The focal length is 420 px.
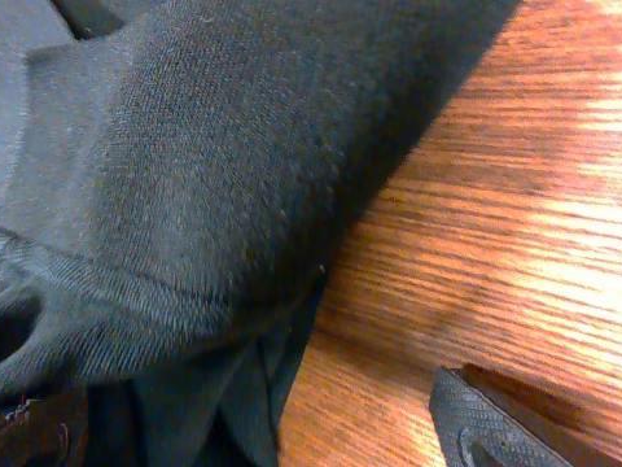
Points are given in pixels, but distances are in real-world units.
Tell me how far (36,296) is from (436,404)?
0.295 feet

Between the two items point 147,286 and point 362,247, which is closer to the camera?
point 147,286

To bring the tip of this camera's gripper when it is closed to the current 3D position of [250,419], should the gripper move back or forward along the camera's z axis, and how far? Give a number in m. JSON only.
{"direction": "forward", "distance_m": 0.029}

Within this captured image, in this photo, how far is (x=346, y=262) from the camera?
0.369 feet

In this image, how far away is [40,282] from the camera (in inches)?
3.28

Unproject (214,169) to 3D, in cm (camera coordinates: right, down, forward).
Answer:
(-1.7, -1.2, 7.4)

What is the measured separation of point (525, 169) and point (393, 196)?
0.093ft

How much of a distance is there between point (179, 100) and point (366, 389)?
8.4 cm

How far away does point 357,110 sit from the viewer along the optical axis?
0.245 ft

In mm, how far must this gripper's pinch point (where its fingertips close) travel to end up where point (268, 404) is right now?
35

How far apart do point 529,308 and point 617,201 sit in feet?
0.085

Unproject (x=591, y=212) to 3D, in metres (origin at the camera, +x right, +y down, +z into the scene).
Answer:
(0.054, -0.004, 0.086)

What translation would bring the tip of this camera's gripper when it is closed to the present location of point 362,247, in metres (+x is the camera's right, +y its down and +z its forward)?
(0.022, -0.031, 0.016)

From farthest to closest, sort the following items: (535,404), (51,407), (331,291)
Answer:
(331,291)
(535,404)
(51,407)

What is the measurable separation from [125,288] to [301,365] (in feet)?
0.203

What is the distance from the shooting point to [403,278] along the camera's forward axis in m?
0.105

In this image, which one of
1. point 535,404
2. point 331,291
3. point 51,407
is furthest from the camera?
point 331,291

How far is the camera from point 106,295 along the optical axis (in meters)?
0.077

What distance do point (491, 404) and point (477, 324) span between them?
23 mm

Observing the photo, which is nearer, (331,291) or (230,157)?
(230,157)

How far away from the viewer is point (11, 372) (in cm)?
7.3

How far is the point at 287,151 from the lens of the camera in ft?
0.242

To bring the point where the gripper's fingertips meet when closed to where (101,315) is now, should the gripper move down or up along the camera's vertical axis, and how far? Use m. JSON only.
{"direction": "up", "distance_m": 0.019}

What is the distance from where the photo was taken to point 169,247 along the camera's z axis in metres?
0.074

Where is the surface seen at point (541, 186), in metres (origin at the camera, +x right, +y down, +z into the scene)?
(0.046, -0.010, 0.090)

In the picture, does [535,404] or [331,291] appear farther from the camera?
[331,291]

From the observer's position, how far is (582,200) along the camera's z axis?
8.7cm
